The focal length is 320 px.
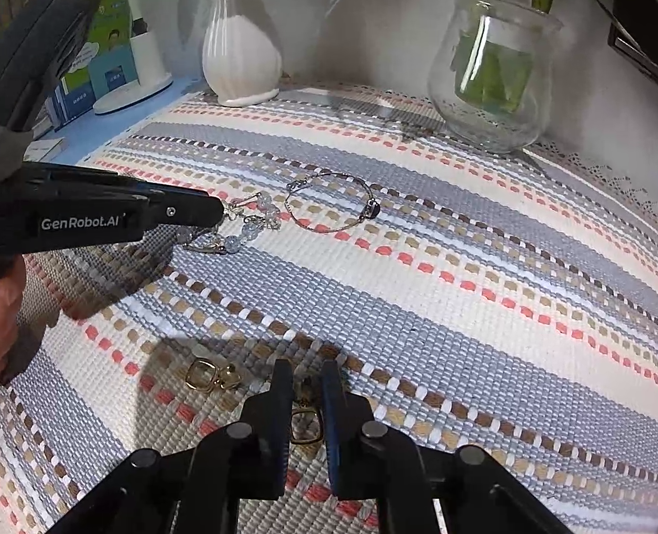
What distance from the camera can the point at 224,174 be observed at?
9.00 inches

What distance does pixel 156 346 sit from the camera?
0.441 ft

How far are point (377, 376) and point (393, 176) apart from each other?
15.4 cm

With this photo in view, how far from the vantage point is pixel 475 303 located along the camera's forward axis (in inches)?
6.10

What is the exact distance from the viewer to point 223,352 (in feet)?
0.44

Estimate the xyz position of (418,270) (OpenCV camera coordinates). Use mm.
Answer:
(49, 2, 169)

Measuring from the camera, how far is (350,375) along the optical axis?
5.11 inches

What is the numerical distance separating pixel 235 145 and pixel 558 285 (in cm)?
27.6

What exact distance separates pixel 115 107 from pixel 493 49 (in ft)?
1.75

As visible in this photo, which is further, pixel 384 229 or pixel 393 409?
pixel 384 229

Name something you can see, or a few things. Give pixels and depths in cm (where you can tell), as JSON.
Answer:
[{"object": "thin silver bangle", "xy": [335, 202]}, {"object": "striped mat", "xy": [462, 267], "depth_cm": 17.1}, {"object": "gold earring", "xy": [305, 422], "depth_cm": 11.6}]

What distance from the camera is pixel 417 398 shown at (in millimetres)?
123

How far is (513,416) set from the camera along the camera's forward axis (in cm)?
11.5

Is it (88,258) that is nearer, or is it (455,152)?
(88,258)

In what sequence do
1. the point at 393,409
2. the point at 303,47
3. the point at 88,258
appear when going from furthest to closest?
1. the point at 303,47
2. the point at 88,258
3. the point at 393,409

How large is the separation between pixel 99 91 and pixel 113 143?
0.33m

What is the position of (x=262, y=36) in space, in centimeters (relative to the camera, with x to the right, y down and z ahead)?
(-6.6, -25.0, 26.8)

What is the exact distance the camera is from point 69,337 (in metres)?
0.13
